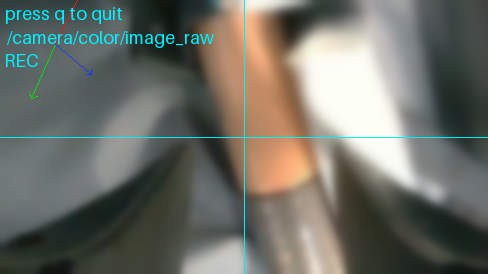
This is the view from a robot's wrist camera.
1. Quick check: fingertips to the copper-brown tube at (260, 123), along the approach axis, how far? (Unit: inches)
0.5
